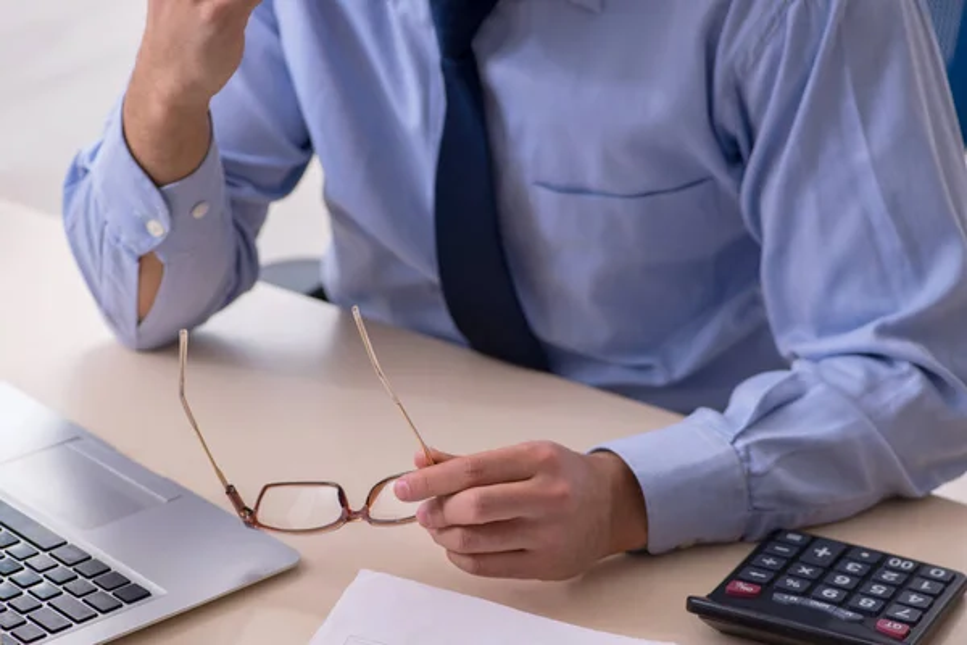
The gold-colored glasses arm at (387,382) lies at roughly 1.36 m from the camera.
Relative to the camera, the eyeglasses temple arm at (200,436) sits at a depth of 1.32 m.
In this photo, of pixel (737,445) and pixel (340,87), the more distant one is pixel (340,87).
